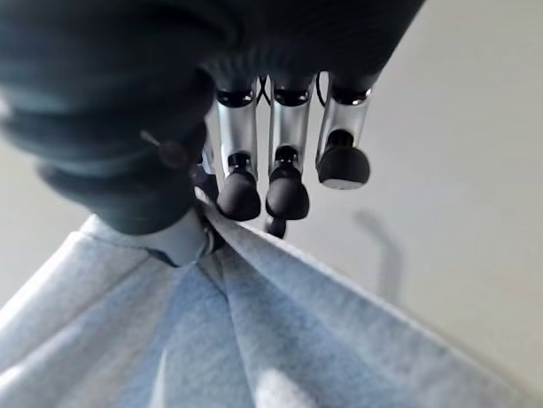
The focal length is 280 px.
Let me know the depth of pixel (x=472, y=123).
Options: 43.9 centimetres | 84.2 centimetres
=> 43.9 centimetres
Would you say pixel (x=72, y=372) is behind pixel (x=334, y=249), depth-wise, from the camera's view?
Options: Yes | No
=> No
Pixel (x=509, y=289) is how far from the camera?
Options: 36.8 centimetres | 123.8 centimetres | 67.5 centimetres
=> 36.8 centimetres
Which of these two is further from the camera: pixel (x=276, y=90), pixel (x=511, y=145)?
Options: pixel (x=276, y=90) | pixel (x=511, y=145)
=> pixel (x=511, y=145)
If you stretched a string from pixel (x=72, y=372) straight to pixel (x=509, y=289), how long would it be?
Options: 12.9 centimetres | 47.1 centimetres | 6.7 centimetres | 24.7 centimetres
=> 47.1 centimetres
